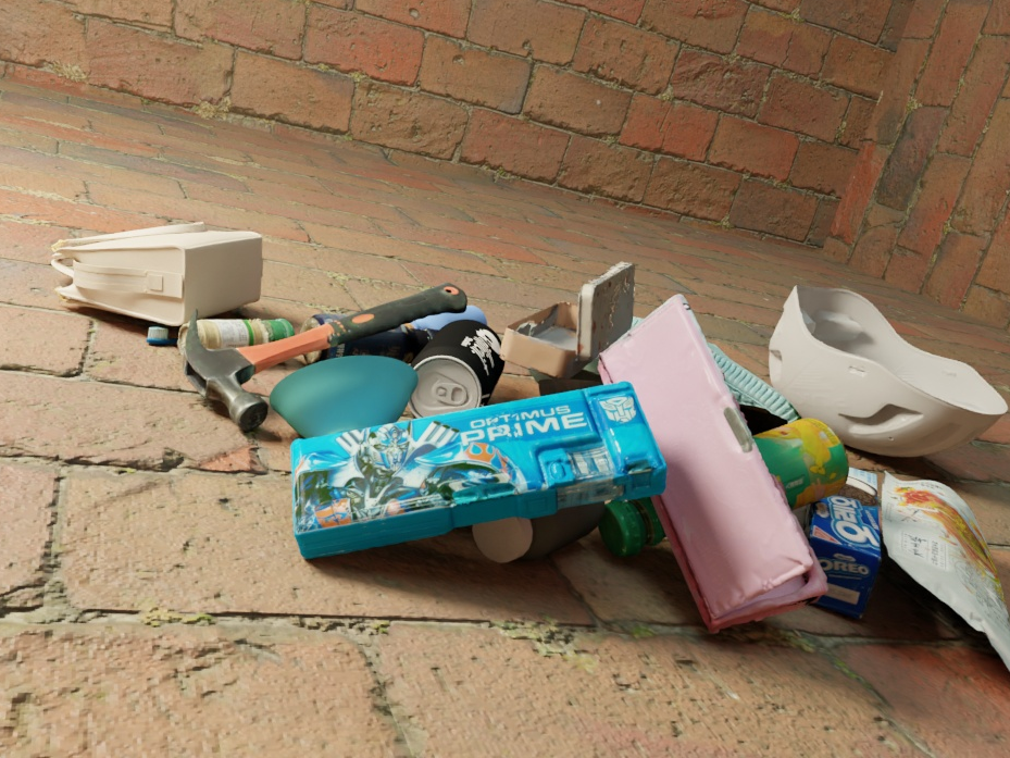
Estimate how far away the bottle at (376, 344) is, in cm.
103.2
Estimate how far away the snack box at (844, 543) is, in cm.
86.3
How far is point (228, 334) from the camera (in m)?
0.934
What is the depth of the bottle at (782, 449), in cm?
79.6
